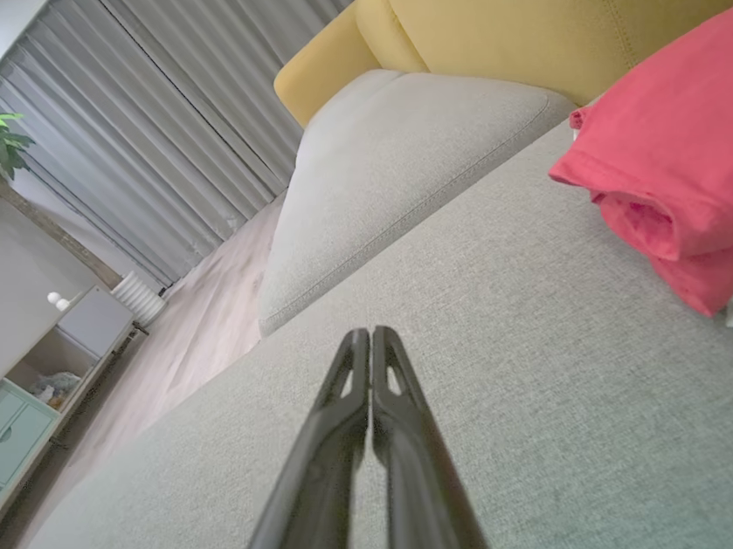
> Tell me the distance from the viewpoint to point (500, 59). [m]
0.77 meters
> Tell me the distance from the camera to point (660, 295). [m]
0.18 meters
> How far back from the lens is point (45, 74), in m?
3.25 meters
> what is distance of point (323, 76) to the camera
[m]
2.63 meters
> What's the camera's distance to point (134, 269), in m?
3.79 meters
> From where this photo was taken, how far away is point (255, 232), in m?
3.20 meters
